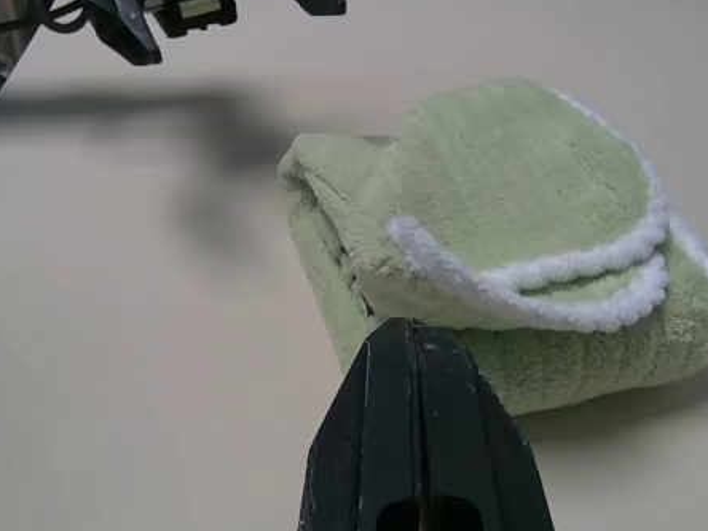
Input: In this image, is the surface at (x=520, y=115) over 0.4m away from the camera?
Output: No.
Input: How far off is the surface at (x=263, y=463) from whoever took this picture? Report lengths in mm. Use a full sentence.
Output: From where the picture was taken, the surface at (x=263, y=463) is about 194mm away.
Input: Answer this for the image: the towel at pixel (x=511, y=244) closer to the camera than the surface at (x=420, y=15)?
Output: Yes.
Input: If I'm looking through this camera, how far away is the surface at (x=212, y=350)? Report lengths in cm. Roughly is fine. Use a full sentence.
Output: The surface at (x=212, y=350) lies at roughly 23cm from the camera.
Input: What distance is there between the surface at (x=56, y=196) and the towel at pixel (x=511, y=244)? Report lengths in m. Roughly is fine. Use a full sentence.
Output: From the surface at (x=56, y=196) to the towel at pixel (x=511, y=244) it is 0.22m.
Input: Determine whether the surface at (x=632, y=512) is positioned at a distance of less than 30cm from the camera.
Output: Yes.
